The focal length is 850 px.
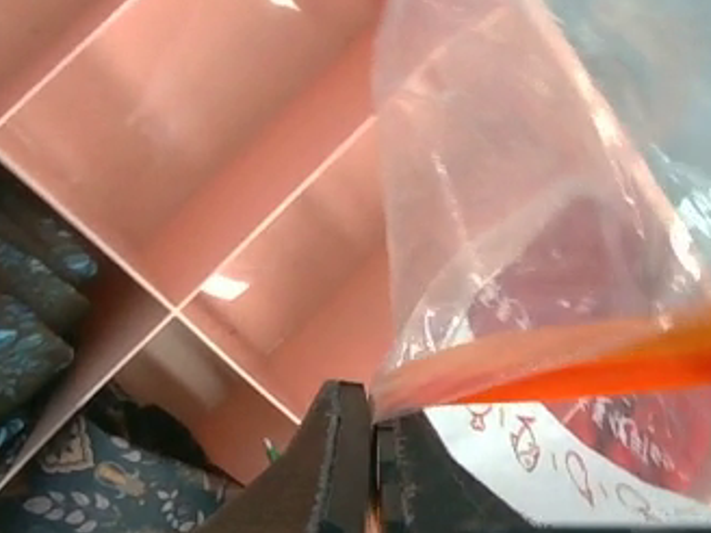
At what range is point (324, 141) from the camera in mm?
233

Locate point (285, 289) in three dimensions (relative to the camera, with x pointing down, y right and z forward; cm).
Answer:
(0.8, -2.4, 29.3)

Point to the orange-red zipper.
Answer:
(670,349)

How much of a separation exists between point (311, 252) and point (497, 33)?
0.335ft

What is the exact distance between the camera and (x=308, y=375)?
274mm

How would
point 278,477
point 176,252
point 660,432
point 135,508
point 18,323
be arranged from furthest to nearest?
1. point 660,432
2. point 176,252
3. point 135,508
4. point 18,323
5. point 278,477

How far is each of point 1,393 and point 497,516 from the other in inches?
5.67

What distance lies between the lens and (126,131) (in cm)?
26.1

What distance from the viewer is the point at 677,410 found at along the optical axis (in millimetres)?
286

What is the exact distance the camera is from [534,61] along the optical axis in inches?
8.90

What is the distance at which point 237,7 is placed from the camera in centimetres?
26.4

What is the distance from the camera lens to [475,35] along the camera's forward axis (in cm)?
23.3

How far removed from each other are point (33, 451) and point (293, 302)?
0.355ft

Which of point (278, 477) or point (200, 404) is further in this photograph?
point (200, 404)

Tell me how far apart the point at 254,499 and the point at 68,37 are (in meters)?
0.174

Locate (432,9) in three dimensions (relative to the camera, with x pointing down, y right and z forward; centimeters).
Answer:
(-7.1, 2.1, 23.7)

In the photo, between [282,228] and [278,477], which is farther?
[282,228]

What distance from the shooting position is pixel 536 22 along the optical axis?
0.216m
